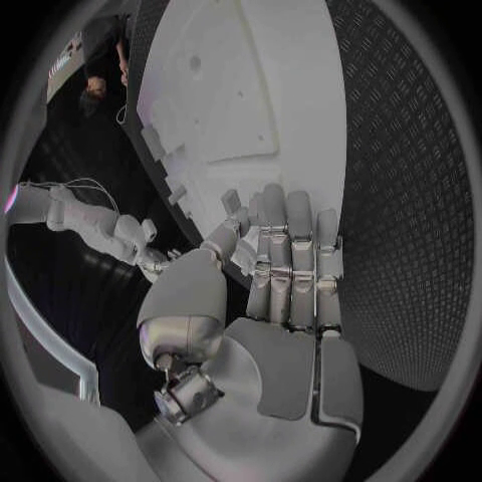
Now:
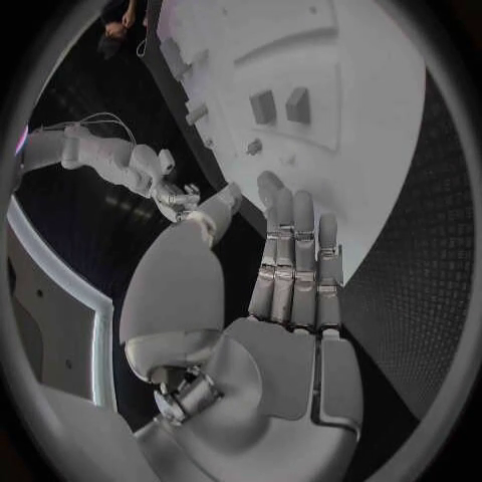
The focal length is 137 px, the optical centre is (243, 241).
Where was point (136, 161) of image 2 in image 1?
[120, 231]
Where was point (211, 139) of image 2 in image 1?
[190, 211]
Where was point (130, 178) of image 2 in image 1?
[115, 247]
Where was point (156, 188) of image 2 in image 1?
[141, 256]
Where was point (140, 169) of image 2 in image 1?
[125, 238]
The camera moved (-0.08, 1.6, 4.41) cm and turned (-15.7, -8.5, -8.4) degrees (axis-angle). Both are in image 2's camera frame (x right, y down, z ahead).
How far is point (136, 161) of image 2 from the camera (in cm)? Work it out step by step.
Match in image 1: (120, 231)
Lens distortion: too large to triangulate
Depth ≈ 25.1 cm
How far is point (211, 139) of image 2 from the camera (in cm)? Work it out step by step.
Match in image 1: (190, 211)
Lens distortion: too large to triangulate
Depth ≈ 25.4 cm
